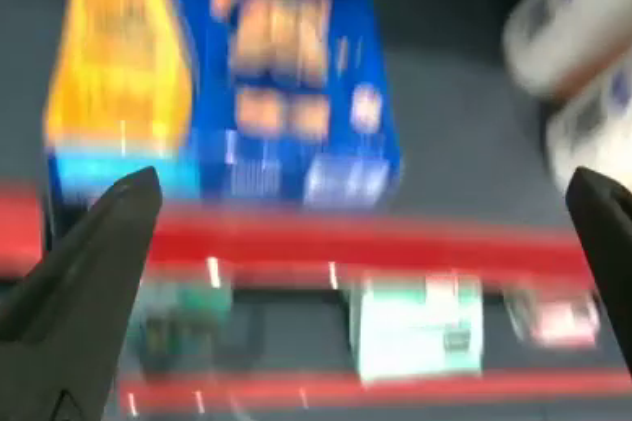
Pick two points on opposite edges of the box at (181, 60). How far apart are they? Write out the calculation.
Actual span ≈ 14.5 cm
Endpoints: (58, 58), (382, 64)
Span in the image = √((382 - 58)² + (64 - 58)²) = 324 px
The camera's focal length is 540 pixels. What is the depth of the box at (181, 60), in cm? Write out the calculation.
Depth = focal length × actual span / span in the image = 540 × 14.5 / 324 = 24.2 cm
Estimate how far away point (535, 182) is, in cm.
33.4
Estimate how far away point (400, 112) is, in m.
0.327
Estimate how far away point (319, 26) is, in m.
0.265
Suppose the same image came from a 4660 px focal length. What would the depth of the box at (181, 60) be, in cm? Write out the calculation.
Depth = focal length × actual span / span in the image = 4660 × 14.5 / 324 = 208.5 cm
